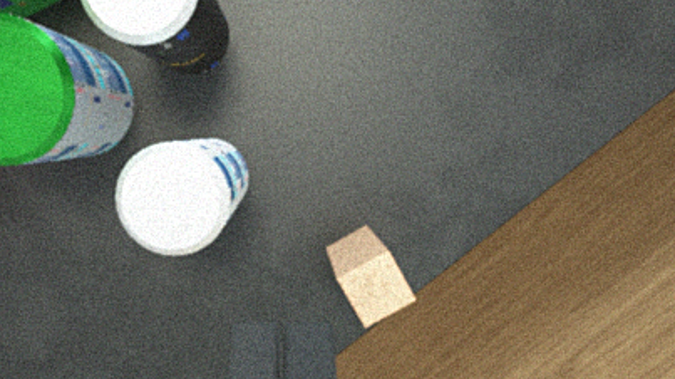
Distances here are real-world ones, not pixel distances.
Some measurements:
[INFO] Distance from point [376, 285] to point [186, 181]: 5.0 inches
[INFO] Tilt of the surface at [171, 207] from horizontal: 0 degrees
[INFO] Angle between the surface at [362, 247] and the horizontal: 90 degrees
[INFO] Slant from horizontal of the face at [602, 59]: 0 degrees
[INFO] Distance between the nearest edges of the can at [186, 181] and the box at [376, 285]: 2.8 inches
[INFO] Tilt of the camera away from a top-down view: 8 degrees
